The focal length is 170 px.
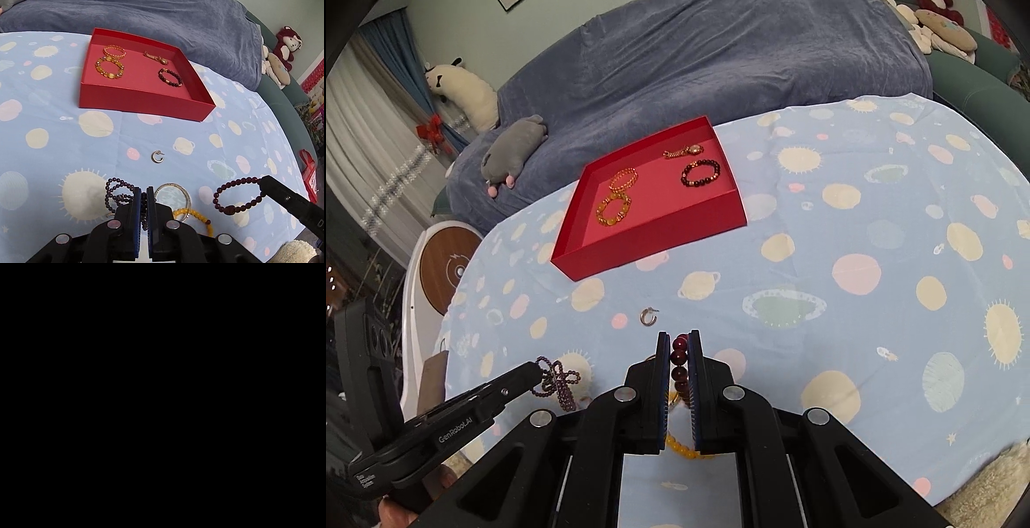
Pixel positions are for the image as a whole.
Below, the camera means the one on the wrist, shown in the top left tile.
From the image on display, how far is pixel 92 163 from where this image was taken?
19.5 centimetres

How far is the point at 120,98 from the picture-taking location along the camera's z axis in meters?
0.240

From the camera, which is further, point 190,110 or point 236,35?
point 236,35

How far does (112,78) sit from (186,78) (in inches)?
7.22

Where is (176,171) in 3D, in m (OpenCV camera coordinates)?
(0.021, 0.058, 0.243)

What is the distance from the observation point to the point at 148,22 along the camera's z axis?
0.783 metres

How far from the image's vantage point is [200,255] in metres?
0.053

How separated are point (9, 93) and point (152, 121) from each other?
258mm

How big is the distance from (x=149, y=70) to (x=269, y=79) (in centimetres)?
151.0

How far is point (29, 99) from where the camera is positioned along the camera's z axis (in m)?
0.201

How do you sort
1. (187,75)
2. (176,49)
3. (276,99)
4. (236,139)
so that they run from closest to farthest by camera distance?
(236,139) < (187,75) < (176,49) < (276,99)

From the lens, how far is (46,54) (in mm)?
278

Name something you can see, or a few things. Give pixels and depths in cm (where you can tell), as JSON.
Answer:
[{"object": "red tray", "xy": [143, 105], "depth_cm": 26.4}, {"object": "dark red bracelet", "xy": [239, 194]}, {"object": "cloth", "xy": [34, 113], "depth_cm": 19.4}, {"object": "purple bead strand", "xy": [115, 186]}]

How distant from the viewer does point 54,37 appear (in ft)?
1.086

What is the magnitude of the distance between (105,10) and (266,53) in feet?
5.591

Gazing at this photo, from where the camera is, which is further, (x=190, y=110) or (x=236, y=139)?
(x=236, y=139)

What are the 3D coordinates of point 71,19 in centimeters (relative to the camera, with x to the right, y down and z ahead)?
(-42.0, -57.4, 60.5)

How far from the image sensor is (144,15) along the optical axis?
32.88 inches
